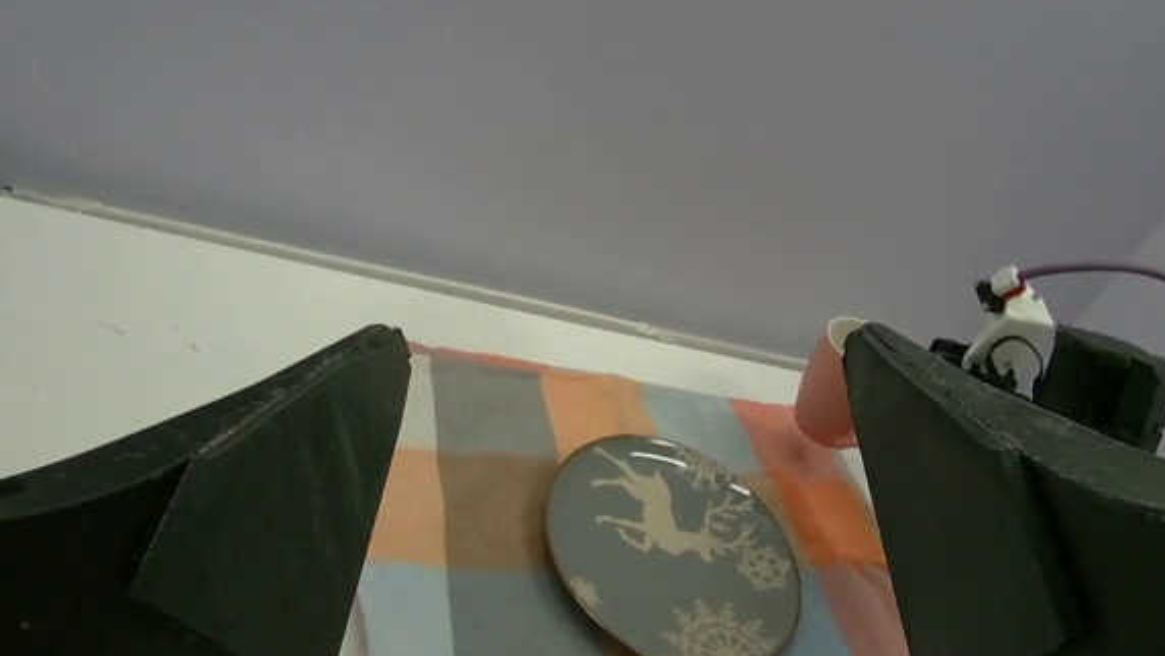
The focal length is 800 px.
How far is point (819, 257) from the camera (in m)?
0.89
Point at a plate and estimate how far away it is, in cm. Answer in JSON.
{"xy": [677, 559], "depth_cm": 60.6}
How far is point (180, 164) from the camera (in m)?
0.68
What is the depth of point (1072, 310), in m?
1.02
